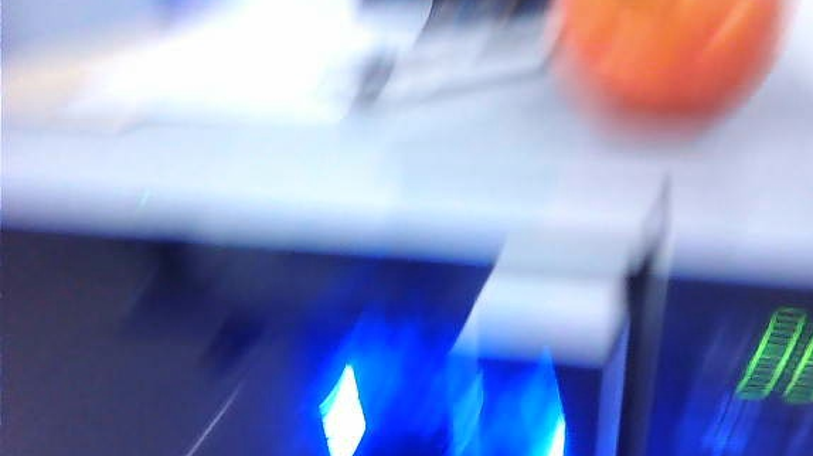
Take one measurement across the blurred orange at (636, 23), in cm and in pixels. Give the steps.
Physical span ≈ 7.0 cm
Endpoints: (554, 23), (783, 23)
Span in the image = 783 - 554 = 229 px
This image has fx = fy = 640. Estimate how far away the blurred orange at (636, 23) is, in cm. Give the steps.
Distance from the camera = focal length · physical span / span in the image = 640 · 7.0 / 229 = 19.6 cm
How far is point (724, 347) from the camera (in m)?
0.166
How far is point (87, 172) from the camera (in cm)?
23.1
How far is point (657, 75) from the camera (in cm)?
19.7
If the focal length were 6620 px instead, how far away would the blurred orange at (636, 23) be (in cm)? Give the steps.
Distance from the camera = focal length · physical span / span in the image = 6620 · 7.0 / 229 = 202.4 cm
